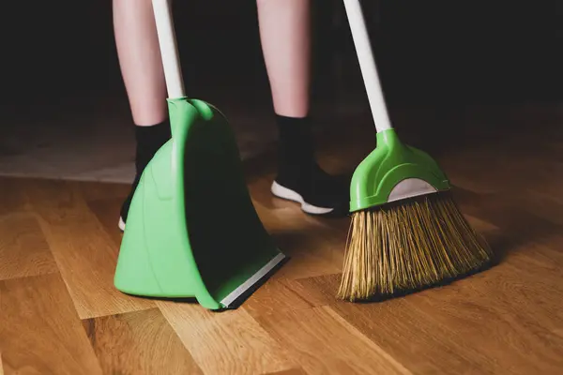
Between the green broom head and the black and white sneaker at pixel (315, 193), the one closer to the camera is the green broom head.
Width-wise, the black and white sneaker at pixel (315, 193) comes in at 0.10 m.
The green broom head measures 0.27 m across.
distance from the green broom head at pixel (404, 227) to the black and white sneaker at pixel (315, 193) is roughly 0.48 m
